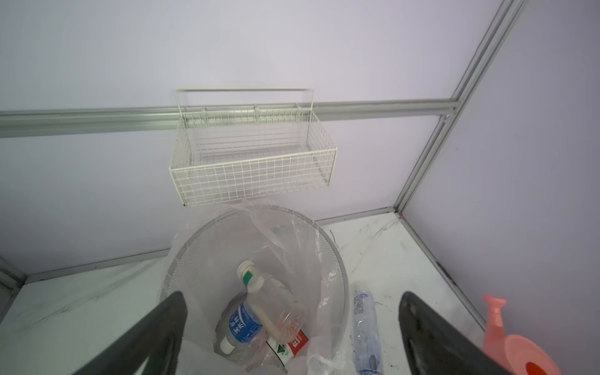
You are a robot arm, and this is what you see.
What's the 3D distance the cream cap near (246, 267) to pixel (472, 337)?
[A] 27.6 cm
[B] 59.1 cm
[B] 59.1 cm

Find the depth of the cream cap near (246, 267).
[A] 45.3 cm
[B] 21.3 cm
[A] 45.3 cm

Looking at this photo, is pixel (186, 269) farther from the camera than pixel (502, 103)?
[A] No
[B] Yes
[A] No

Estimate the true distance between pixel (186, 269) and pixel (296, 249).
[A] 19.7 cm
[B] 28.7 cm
[A] 19.7 cm

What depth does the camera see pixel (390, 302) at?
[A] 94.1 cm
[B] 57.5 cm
[B] 57.5 cm

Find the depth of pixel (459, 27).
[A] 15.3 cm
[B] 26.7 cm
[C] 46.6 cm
[C] 46.6 cm

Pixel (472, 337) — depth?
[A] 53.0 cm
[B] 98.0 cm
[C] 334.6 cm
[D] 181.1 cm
[A] 53.0 cm

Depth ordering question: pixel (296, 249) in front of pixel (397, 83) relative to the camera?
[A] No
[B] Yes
[B] Yes

